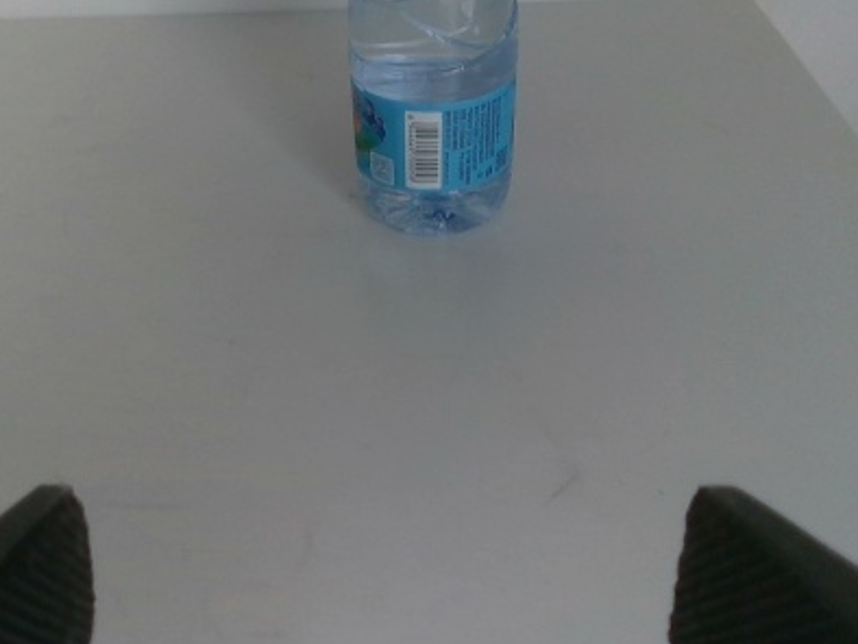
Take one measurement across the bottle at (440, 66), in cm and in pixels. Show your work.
True size ≈ 6.4 cm
Opposite edges: (349, 66), (517, 66)
Size in the image = 517 - 349 = 168 px
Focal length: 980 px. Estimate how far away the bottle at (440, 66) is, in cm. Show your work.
Distance = focal length * true size / size in the image = 980 * 6.4 / 168 = 37.3 cm
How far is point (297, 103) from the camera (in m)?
0.525
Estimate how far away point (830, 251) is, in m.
0.389
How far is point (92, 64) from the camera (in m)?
0.579
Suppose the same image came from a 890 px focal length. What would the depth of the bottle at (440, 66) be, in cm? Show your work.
Distance = focal length * true size / size in the image = 890 * 6.4 / 168 = 33.9 cm
